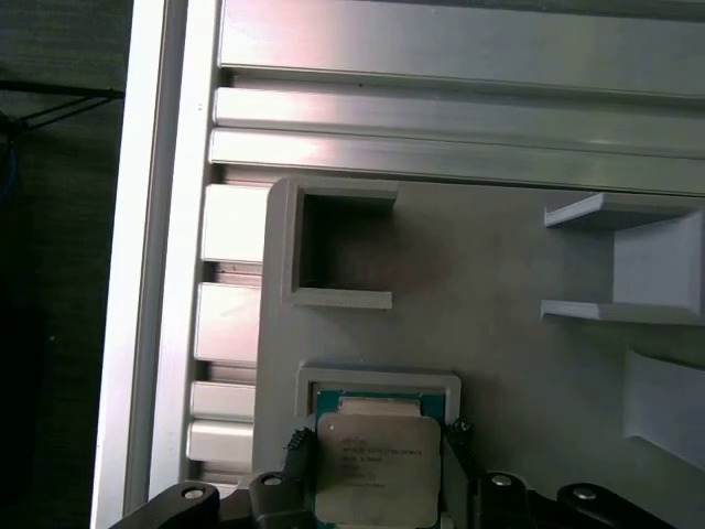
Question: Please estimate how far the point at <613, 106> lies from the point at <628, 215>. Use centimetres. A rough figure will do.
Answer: 7

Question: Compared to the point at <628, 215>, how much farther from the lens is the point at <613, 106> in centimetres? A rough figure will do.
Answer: 4

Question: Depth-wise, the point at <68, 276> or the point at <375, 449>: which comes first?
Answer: point at <375, 449>

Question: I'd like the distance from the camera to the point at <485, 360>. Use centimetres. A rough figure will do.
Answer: 17

